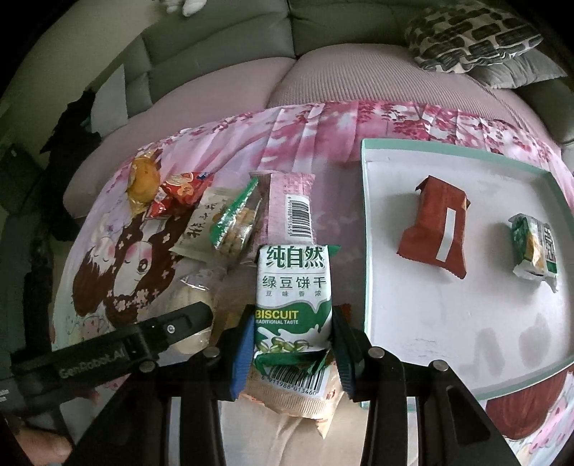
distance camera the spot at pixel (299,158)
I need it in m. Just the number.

0.240

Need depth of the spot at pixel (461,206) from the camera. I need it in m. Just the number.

0.139

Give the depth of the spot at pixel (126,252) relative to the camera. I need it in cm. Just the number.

25.5

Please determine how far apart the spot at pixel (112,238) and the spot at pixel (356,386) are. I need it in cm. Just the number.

38.7

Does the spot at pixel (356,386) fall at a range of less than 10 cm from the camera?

Yes

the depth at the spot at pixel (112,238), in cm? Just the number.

27.5

